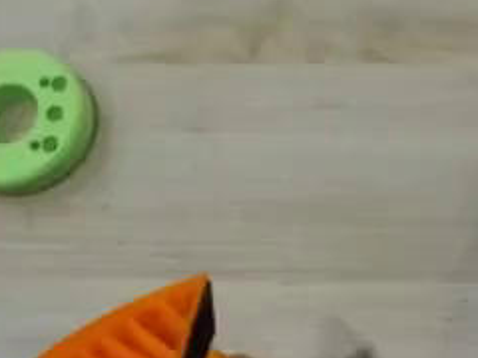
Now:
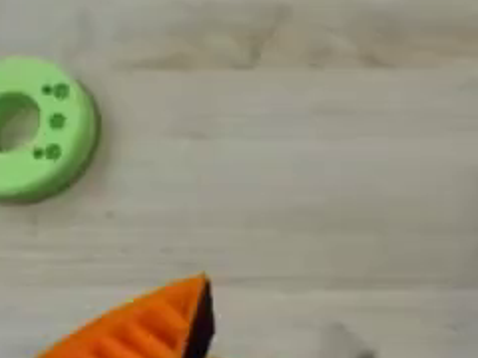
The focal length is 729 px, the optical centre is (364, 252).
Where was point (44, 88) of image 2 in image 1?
[42, 80]
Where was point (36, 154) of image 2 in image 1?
[33, 146]
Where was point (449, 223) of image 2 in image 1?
[447, 217]
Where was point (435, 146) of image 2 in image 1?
[434, 139]
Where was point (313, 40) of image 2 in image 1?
[313, 34]
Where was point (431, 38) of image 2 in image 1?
[430, 32]
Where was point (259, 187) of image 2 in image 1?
[258, 180]
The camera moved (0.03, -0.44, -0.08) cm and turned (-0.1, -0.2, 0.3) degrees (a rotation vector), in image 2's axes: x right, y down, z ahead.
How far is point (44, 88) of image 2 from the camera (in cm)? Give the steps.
In image 1: (42, 80)
Lens distortion: small
With the camera's turn undone = (42, 80) rotated by (0.1, 0.2, -0.3) degrees = (44, 81)
Parallax in y = 81 - 88 = -7 px, too small to triangulate
Depth by eye ≈ 42.8 cm
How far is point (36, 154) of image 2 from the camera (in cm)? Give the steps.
In image 1: (33, 146)
Lens distortion: small
With the camera's turn undone = (33, 146) rotated by (0.1, 0.2, -0.3) degrees = (35, 147)
Parallax in y = 147 - 154 = -7 px, too small to triangulate
Depth by eye ≈ 41.9 cm
